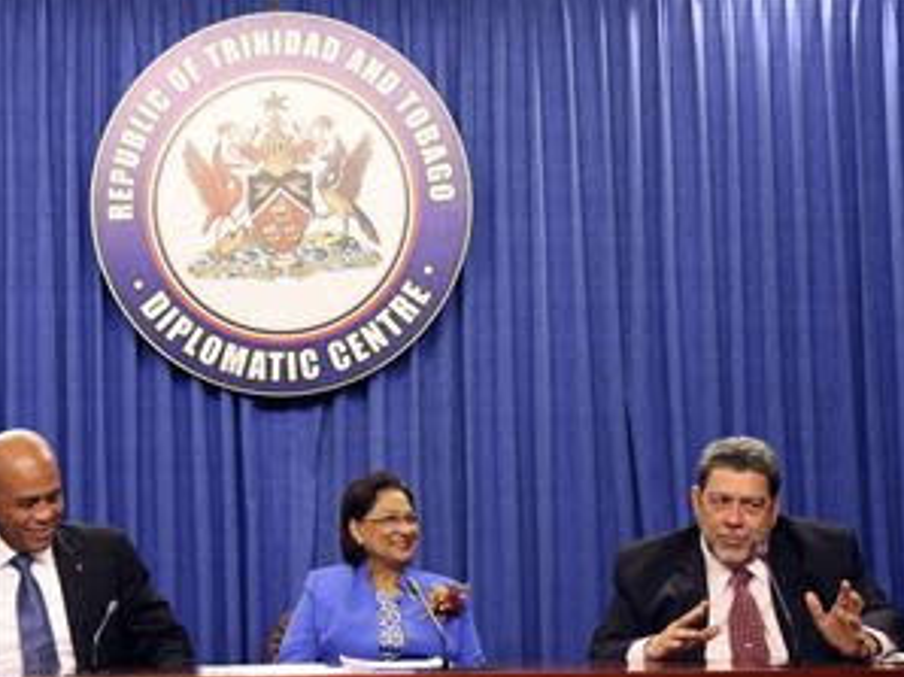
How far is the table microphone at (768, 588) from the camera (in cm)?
389.0
